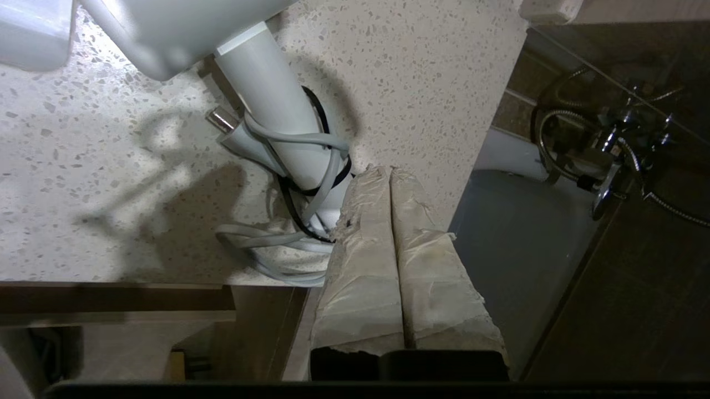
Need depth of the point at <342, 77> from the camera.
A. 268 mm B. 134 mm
A.
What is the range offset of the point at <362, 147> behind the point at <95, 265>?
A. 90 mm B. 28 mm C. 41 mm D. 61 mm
D.
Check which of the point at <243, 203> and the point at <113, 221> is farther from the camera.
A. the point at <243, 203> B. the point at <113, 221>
A.
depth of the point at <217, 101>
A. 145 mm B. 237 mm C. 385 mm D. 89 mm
B.
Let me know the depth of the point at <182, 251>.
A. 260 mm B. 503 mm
A.
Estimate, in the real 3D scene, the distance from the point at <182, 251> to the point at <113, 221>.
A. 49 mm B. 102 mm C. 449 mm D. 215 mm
A.
